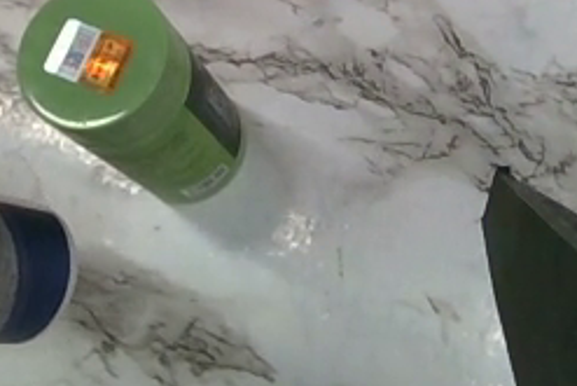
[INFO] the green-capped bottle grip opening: 4.4 cm.
